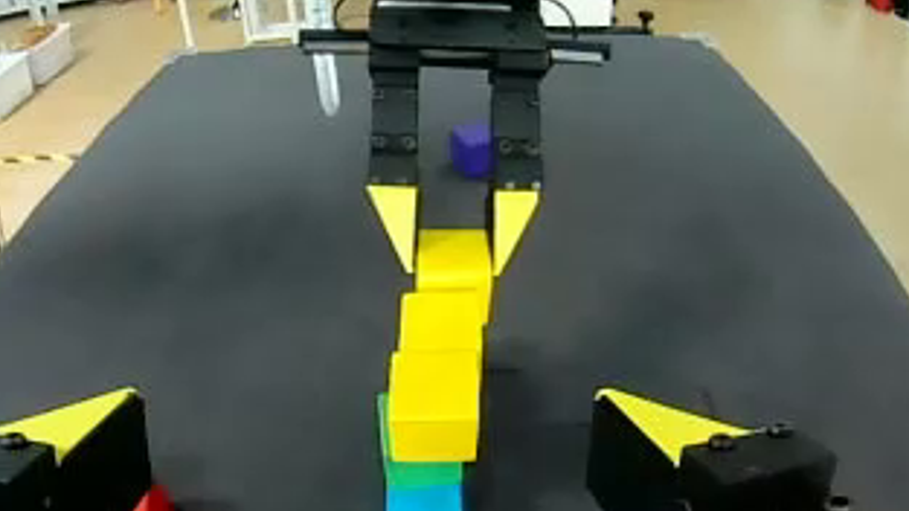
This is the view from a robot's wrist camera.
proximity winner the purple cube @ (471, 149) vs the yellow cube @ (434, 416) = The yellow cube
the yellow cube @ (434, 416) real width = 2.9 centimeters
